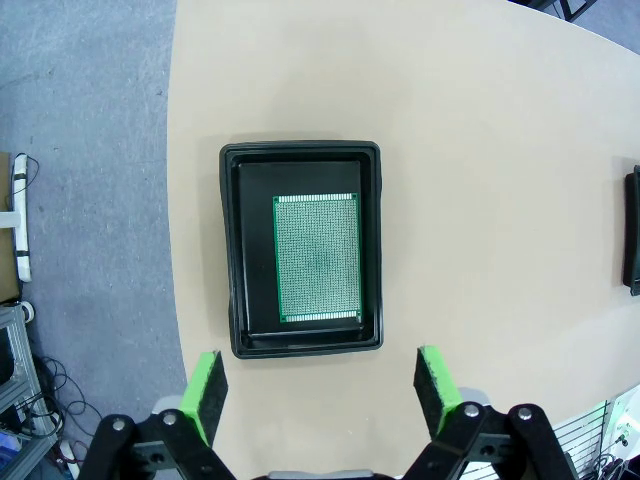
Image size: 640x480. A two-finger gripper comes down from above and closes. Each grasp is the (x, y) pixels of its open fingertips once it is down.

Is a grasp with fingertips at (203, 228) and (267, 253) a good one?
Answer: Yes

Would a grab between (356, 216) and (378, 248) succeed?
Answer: No

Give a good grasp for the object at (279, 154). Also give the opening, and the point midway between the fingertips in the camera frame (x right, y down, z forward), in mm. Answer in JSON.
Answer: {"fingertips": [[350, 247], [385, 245]], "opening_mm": 34, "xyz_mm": [45, 2, 339]}

